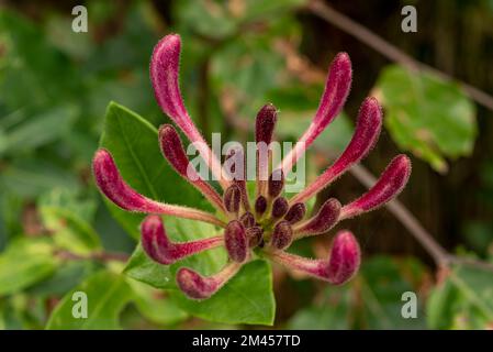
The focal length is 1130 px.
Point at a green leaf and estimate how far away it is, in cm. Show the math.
Location: (230, 298)
Opposite edges: (138, 245), (273, 309)
Size in the image = sqrt((273 - 138)^2 + (309 - 245)^2) = 149 px
Actual size ≈ 3.1 cm
Depth = focal length * actual size / size in the image = 1130 * 3.1 / 149 = 23.5 cm
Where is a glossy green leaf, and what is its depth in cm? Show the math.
Location: (142, 164)
Opposite edges: (110, 103), (169, 202)
Size in the image = sqrt((169 - 110)^2 + (202 - 103)^2) = 115 px
Actual size ≈ 2.5 cm
Depth = focal length * actual size / size in the image = 1130 * 2.5 / 115 = 24.6 cm
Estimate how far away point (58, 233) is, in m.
0.284
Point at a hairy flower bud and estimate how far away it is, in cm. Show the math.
Location: (324, 107)
Opposite edges: (287, 173), (349, 59)
Size in the image = sqrt((349 - 287)^2 + (173 - 59)^2) = 130 px
Actual size ≈ 2.5 cm
Depth = focal length * actual size / size in the image = 1130 * 2.5 / 130 = 21.7 cm
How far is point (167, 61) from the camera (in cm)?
21.1
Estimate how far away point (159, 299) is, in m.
0.289
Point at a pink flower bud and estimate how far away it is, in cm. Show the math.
Location: (175, 99)
Opposite edges: (156, 45), (223, 187)
Size in the image = sqrt((223 - 156)^2 + (187 - 45)^2) = 157 px
Actual size ≈ 3.0 cm
Depth = focal length * actual size / size in the image = 1130 * 3.0 / 157 = 21.6 cm
